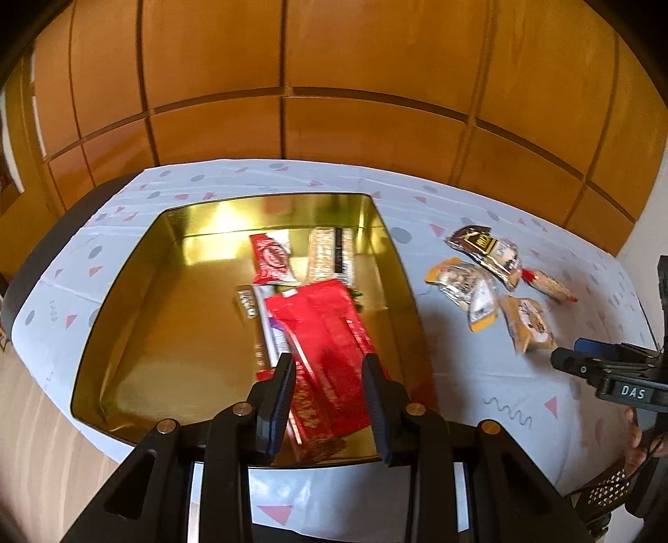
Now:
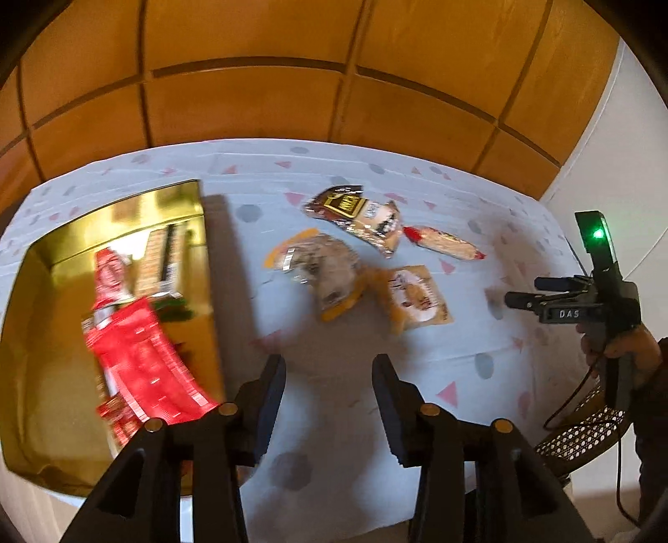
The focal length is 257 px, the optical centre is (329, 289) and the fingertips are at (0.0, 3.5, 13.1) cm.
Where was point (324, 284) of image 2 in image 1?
[476, 300]
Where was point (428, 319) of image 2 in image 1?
[543, 341]
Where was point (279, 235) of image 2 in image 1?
[431, 258]
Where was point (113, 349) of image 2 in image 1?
[300, 318]
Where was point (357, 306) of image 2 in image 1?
[494, 323]
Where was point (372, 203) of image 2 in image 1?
[500, 243]
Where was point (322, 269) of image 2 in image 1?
[475, 288]
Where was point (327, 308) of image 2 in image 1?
[477, 321]
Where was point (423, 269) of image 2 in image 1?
[537, 303]
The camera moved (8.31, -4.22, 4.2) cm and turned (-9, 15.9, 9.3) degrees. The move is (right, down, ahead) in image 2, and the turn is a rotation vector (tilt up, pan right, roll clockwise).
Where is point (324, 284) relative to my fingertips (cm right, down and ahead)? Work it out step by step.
Same point in image 1: (476, 300)
Lens distortion: too large to triangulate
Estimated depth ≈ 22.6 cm
Right of the camera = (x − centre x) × depth ÷ focal length = (324 − 329) × 22.6 ÷ 257 = -0.4 cm
Down from the camera = (y − centre y) × depth ÷ focal length = (284 − 289) × 22.6 ÷ 257 = -0.4 cm
Offset = (right, down, depth) − fingertips = (-0.4, -0.4, 22.6) − (0.0, 3.5, 13.1) = (-0.4, -3.9, 9.5) cm
If I closed now, would that point be between the fingertips? no
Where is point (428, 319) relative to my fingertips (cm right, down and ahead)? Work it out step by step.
Same point in image 1: (543, 341)
Lens distortion: too large to triangulate
Estimated depth ≈ 22.9 cm
Right of the camera ≈ 9.4 cm
Down from the camera ≈ 2.8 cm
Offset = (right, down, depth) − fingertips = (9.4, 2.8, 22.9) − (0.0, 3.5, 13.1) = (9.4, -0.7, 9.8) cm
If I closed now, would that point be between the fingertips? no
